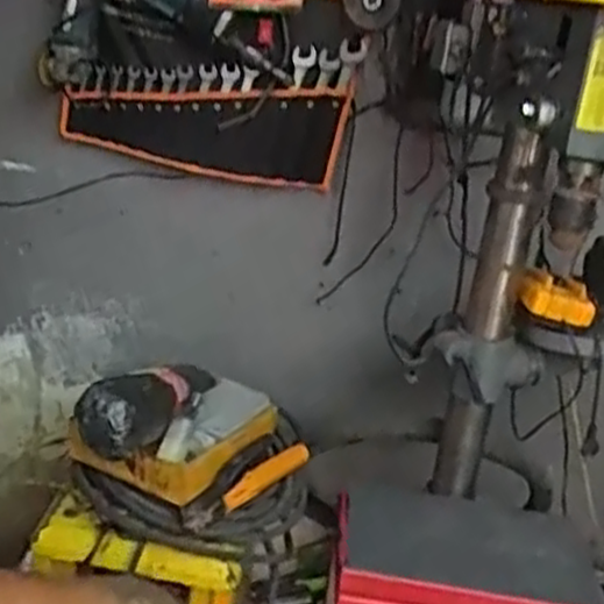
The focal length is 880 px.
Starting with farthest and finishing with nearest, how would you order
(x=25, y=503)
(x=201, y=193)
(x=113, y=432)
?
(x=201, y=193) > (x=25, y=503) > (x=113, y=432)

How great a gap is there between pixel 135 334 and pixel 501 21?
0.898 m

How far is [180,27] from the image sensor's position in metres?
1.432

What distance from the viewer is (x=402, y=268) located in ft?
5.442

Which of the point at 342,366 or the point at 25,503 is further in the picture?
the point at 342,366

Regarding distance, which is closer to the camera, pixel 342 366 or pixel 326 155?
pixel 326 155

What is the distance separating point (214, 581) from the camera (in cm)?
131.2

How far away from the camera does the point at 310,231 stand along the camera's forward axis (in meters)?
1.655

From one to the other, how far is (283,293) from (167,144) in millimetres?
366

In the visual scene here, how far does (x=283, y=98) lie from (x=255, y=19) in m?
0.154

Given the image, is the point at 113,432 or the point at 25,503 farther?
the point at 25,503

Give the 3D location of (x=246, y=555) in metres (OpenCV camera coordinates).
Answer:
(-0.090, 0.402, 1.415)

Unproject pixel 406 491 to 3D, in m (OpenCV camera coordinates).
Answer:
(0.176, 0.322, 1.533)

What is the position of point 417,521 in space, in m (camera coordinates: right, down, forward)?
(0.193, 0.371, 1.526)

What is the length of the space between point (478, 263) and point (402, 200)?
11.68 inches

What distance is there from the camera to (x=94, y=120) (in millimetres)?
1554

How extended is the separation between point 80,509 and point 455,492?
23.80 inches

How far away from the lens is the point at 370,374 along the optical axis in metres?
1.737

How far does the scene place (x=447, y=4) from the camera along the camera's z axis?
4.930 ft

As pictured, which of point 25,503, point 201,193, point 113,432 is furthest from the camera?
point 201,193

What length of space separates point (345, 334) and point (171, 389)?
1.392ft

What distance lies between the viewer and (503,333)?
1362 mm

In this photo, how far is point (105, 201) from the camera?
5.188 ft
